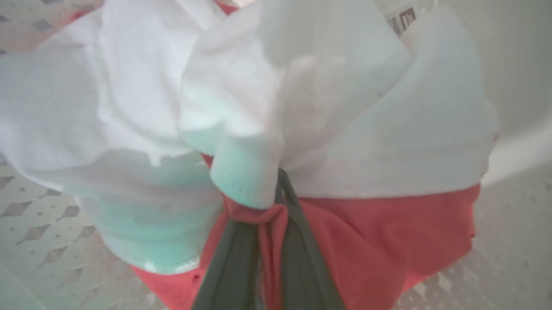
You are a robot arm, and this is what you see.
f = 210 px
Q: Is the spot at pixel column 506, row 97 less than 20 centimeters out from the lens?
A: Yes.
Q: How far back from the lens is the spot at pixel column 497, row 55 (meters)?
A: The camera is 0.113 meters from the spot at pixel column 497, row 55.
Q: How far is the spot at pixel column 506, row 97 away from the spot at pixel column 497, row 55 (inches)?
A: 1.0 inches or so.
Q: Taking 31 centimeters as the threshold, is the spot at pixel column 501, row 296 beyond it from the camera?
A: No.
